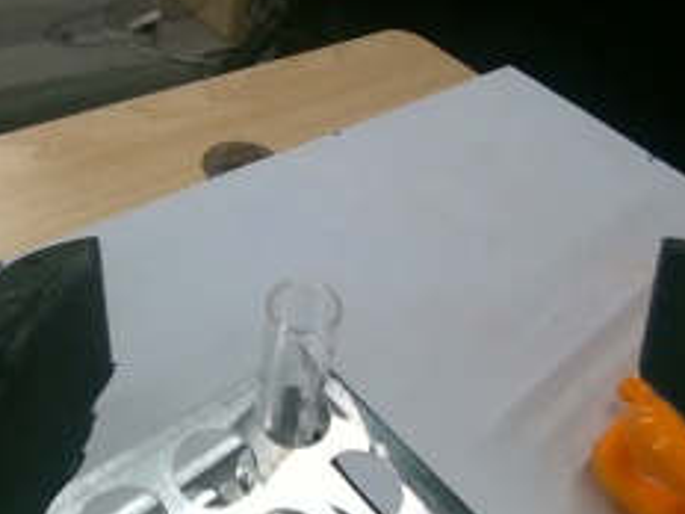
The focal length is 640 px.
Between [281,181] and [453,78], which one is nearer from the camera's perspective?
[281,181]

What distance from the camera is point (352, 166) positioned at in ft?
1.172

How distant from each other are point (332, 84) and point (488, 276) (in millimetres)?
205

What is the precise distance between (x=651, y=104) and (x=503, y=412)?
92.9 centimetres

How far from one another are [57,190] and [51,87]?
133.5cm

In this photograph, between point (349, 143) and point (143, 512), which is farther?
point (349, 143)

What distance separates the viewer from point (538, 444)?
25.7 centimetres

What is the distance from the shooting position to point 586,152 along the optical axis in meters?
0.433

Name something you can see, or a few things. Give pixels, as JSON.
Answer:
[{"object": "clear glass tube", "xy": [296, 350]}]

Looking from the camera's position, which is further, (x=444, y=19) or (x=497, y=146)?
(x=444, y=19)

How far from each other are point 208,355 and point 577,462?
150mm

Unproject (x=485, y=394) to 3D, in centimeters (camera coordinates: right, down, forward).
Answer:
(5.9, 5.7, 26.8)

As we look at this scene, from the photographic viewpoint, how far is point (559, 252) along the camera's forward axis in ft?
1.145

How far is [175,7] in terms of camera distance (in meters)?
1.896

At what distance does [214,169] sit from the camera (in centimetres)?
35.7

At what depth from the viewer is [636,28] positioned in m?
1.021

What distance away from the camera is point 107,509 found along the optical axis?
0.126 m

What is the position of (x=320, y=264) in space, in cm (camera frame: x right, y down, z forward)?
(-1.1, 0.3, 29.7)
